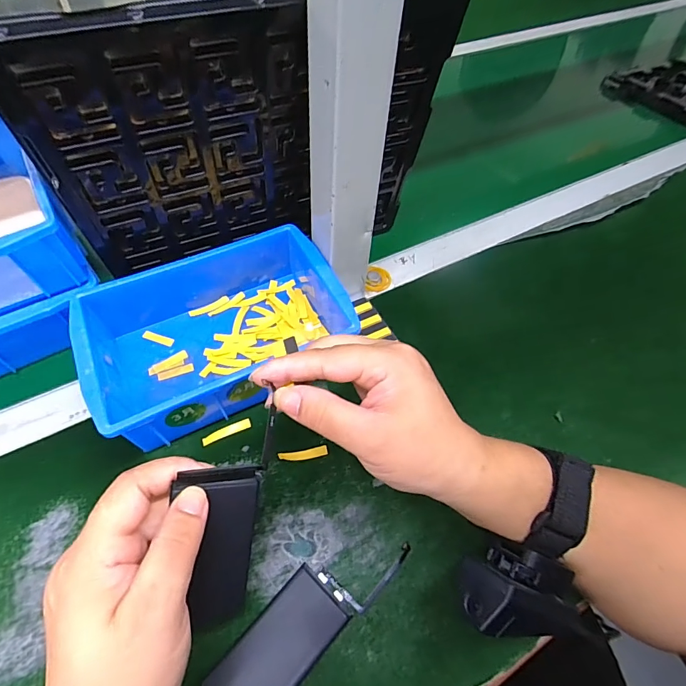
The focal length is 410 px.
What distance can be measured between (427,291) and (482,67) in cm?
113.8

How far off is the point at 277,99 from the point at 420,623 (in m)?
0.36

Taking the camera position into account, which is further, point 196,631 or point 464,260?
point 464,260

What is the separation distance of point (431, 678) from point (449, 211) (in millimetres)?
999

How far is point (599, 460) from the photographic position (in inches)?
12.89

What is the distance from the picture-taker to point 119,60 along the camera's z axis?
223mm

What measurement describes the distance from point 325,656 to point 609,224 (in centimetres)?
51.7

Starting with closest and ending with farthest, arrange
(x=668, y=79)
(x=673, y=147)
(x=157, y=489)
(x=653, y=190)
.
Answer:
(x=157, y=489) < (x=653, y=190) < (x=673, y=147) < (x=668, y=79)

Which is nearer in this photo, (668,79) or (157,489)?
(157,489)

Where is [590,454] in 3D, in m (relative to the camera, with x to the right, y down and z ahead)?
(0.201, 0.090, 0.330)

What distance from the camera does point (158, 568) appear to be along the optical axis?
0.559 ft

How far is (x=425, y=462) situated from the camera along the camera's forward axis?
196 mm

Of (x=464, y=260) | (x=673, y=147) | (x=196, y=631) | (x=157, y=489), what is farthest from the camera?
(x=673, y=147)

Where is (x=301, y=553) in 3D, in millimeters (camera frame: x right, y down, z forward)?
(-29, 145, 280)

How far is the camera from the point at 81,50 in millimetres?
210

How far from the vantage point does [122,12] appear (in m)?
0.20

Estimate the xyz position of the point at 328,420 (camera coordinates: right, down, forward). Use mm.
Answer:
(-7, 38, 197)

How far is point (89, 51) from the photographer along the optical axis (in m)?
0.21

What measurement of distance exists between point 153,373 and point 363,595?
0.24 meters

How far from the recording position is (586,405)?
350 mm

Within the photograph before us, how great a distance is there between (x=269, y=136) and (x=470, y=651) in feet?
1.23

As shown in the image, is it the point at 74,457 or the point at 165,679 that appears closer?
the point at 165,679

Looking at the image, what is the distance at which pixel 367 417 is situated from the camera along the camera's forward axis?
0.20 m
